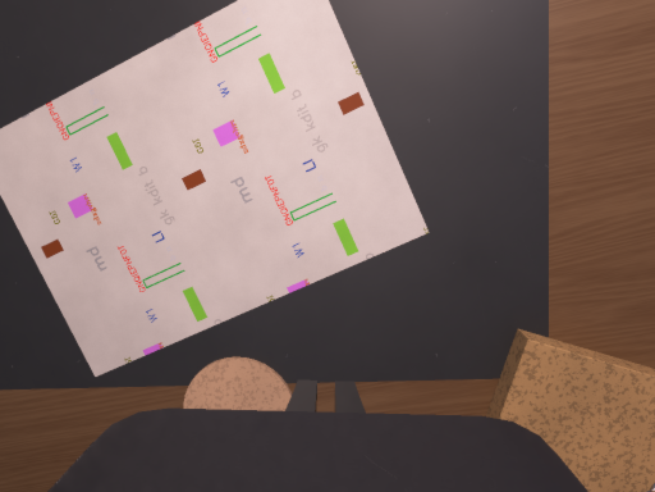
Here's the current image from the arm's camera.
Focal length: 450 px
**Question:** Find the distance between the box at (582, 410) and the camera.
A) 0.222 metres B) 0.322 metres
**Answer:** B)

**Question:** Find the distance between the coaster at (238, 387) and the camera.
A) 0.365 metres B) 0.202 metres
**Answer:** A)

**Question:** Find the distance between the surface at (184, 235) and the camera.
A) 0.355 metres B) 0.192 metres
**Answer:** A)

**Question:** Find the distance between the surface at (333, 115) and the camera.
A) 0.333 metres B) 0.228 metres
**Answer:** A)

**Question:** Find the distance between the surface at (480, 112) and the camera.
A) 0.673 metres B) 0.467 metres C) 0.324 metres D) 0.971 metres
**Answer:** C)

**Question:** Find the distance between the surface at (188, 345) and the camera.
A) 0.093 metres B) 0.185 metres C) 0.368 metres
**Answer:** C)

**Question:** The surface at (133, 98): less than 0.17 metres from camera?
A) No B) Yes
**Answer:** A)

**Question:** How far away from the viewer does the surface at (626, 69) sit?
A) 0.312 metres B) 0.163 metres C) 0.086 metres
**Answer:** A)

